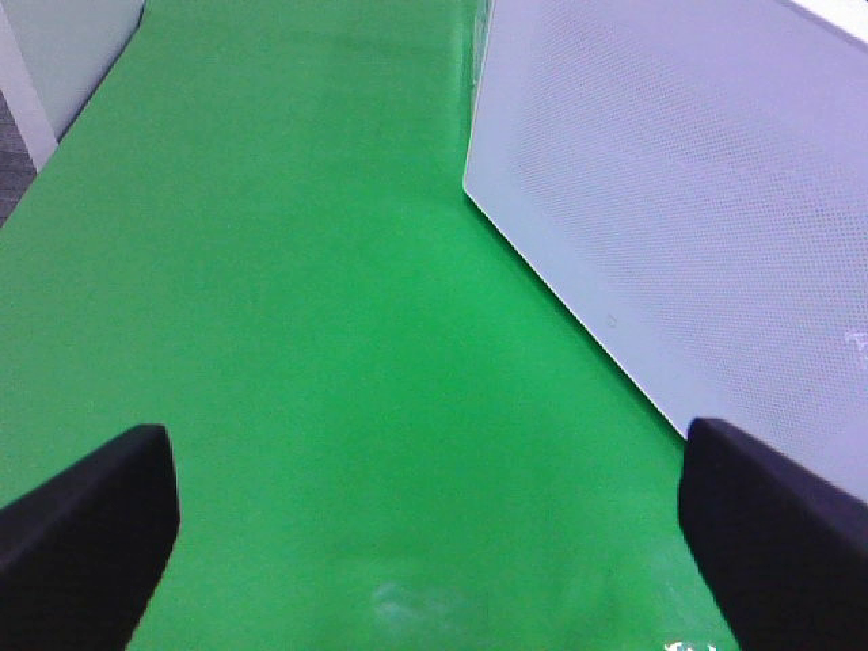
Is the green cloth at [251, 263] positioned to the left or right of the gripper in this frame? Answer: left
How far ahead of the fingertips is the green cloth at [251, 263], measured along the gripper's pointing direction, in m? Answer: About 0.363 m, forward only.
